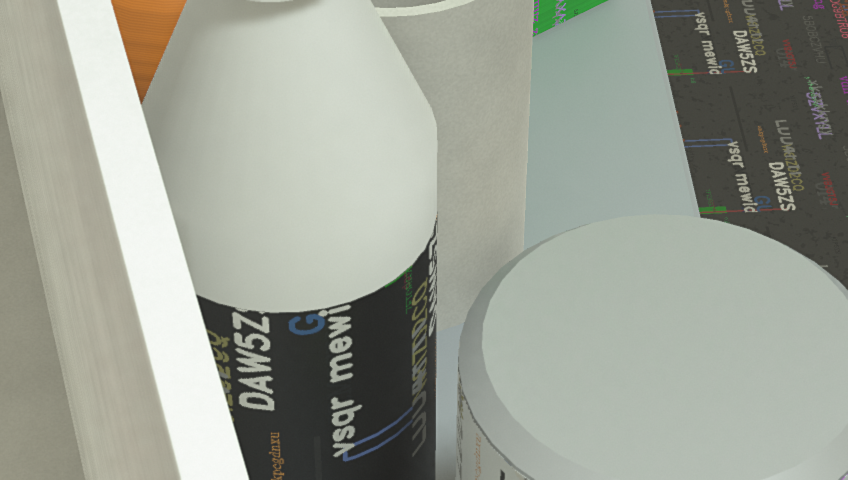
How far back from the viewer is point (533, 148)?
23.30 inches

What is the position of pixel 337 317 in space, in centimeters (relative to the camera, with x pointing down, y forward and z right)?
(1.4, 39.9, -1.5)

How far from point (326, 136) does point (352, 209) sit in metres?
0.01

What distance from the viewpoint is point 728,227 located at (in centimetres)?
40.6

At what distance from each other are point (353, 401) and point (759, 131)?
164.6cm

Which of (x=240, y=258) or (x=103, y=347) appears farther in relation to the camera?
(x=240, y=258)

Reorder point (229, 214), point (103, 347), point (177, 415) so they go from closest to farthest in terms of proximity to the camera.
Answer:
point (177, 415) < point (103, 347) < point (229, 214)

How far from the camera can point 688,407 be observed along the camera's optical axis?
374 millimetres

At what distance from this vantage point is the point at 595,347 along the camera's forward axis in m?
0.38

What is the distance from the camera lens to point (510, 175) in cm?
52.6

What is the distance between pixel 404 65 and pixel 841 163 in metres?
1.64

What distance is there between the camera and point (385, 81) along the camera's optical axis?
15.21 inches

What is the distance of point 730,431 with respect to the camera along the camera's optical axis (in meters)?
0.37

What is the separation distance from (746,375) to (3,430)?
20.3 cm

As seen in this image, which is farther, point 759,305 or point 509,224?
point 509,224

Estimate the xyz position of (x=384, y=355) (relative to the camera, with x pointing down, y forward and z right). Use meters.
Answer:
(0.021, 0.413, -0.007)

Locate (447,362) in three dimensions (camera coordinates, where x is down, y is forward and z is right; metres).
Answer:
(0.029, 0.534, 0.006)

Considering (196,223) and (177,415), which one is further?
(196,223)

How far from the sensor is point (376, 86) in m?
0.38

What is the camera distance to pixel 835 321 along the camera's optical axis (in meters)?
0.39

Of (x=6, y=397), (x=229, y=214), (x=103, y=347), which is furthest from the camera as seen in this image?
(x=6, y=397)

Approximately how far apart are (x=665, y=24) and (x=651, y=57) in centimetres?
153.9
